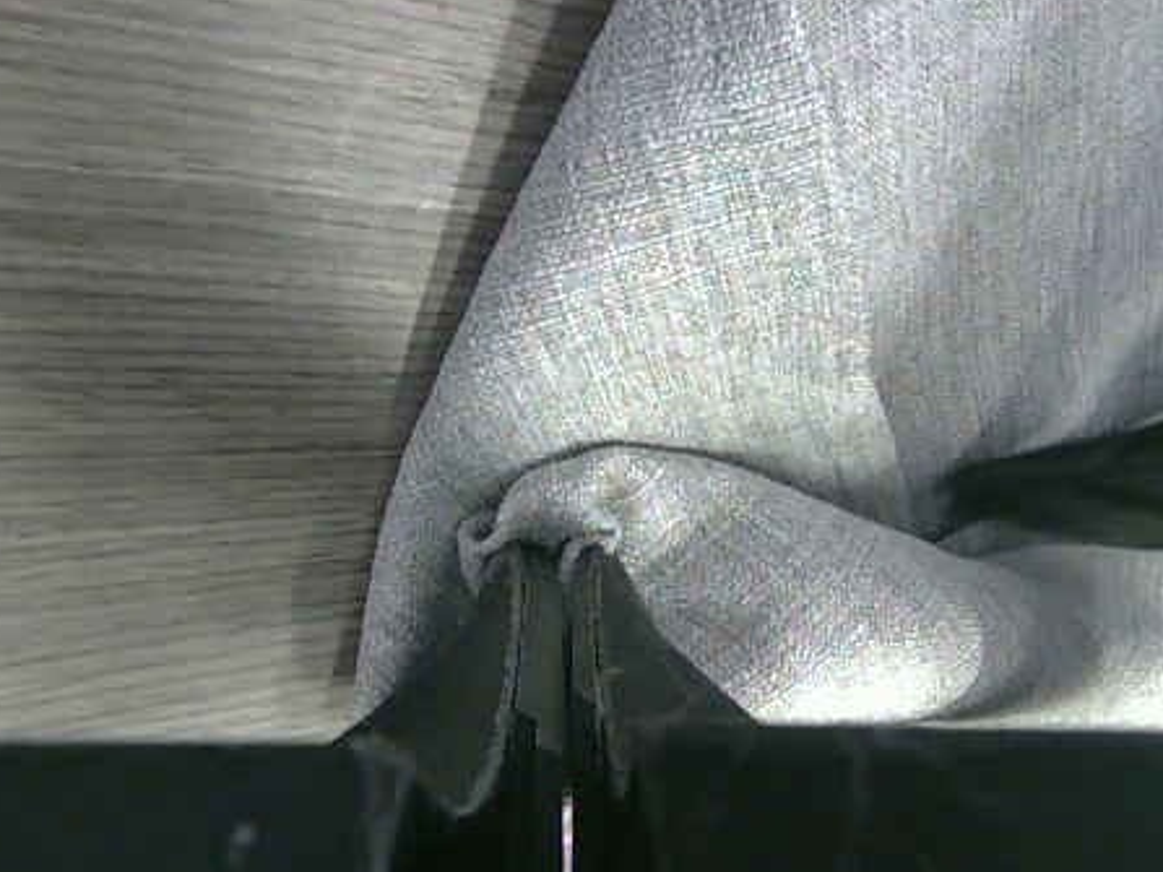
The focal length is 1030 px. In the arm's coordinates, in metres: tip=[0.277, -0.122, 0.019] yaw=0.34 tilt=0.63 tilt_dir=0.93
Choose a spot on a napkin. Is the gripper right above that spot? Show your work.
Napkin: at (1000, 204)
Where the gripper would land: (531, 536)
Gap right in the picture ≈ 0.093 m
Gap up in the picture ≈ 0.037 m
Picture right, in the arm's axes = (cos(yaw), sin(yaw)) = (cos(0.34), sin(0.34)) = (0.943, 0.333)
Picture up, in the arm's axes = (-sin(yaw), cos(yaw)) = (-0.333, 0.943)
Move = gap right × picture right + gap up × picture up = 0.093 × (0.943, 0.333) + 0.037 × (-0.333, 0.943) = (0.075, 0.066) m
Target = tip + move = (0.277, -0.122) + (0.075, 0.066) = (0.352, -0.056) m
Distance to move = √(0.075² + 0.066²) = 0.100 m
Lined up (within 0.02 m)? 0.100 ≥ 0.02, so no
